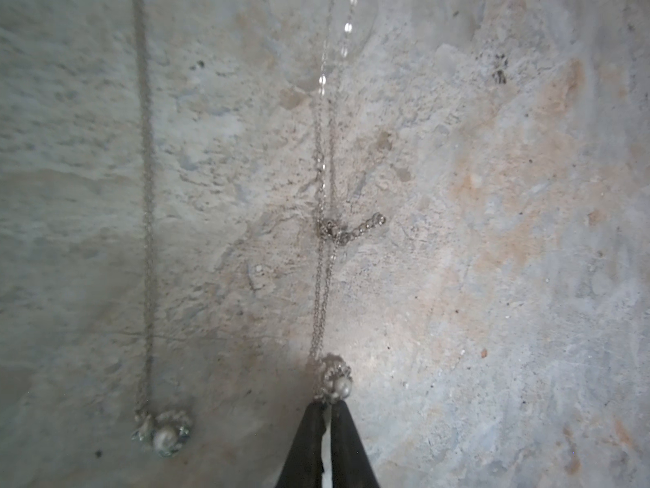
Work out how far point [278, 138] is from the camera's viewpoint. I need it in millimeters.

88 millimeters.

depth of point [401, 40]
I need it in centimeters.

10.1 centimeters.

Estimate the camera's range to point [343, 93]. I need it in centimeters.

9.5 centimeters.

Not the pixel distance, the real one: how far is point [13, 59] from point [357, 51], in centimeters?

9.2 centimeters.

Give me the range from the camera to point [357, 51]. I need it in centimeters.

9.6 centimeters.

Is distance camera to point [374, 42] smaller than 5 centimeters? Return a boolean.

False

